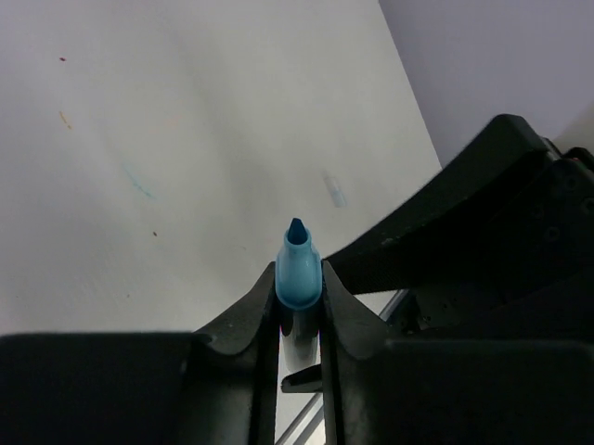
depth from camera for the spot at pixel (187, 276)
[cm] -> 28.7 centimeters
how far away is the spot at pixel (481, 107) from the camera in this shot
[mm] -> 665 millimeters
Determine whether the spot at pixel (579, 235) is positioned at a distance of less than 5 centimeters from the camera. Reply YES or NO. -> NO
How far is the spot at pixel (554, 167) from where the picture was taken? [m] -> 0.120 meters
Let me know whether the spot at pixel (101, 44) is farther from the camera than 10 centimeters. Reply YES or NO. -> YES
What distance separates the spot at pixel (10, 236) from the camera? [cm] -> 21.3 centimeters
